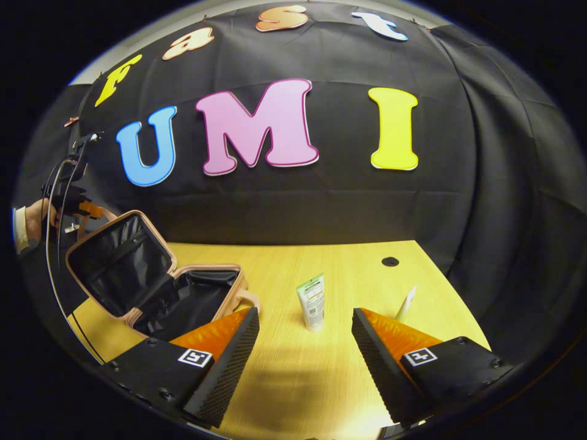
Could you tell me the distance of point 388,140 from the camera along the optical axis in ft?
1.633

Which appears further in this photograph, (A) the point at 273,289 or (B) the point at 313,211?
(B) the point at 313,211

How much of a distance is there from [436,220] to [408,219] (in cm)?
13.0

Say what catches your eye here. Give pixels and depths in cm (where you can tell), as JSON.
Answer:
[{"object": "pink suitcase", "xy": [153, 318], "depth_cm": 33.2}, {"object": "wooden table", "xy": [299, 379]}, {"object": "slim white tube", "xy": [406, 302], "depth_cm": 25.9}, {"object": "green-and-white tube", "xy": [312, 299], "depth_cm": 29.6}]

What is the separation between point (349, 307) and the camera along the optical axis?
15.34 inches

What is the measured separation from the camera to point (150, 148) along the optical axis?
1.675 feet

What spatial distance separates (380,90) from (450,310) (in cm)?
70.4

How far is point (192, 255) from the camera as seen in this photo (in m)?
0.691

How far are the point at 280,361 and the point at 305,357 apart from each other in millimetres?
44

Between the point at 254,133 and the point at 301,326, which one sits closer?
the point at 301,326

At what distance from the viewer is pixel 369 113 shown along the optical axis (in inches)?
18.39

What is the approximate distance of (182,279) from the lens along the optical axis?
1.625ft

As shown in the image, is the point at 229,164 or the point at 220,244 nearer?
the point at 229,164

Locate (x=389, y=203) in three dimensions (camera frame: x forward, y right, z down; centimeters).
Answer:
(58.8, 31.6, -6.5)

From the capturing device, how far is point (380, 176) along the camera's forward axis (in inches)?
21.68

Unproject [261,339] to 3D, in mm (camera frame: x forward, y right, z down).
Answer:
(316, -66, 265)

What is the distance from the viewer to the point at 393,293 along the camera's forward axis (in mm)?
409

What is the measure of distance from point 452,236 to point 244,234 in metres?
0.830
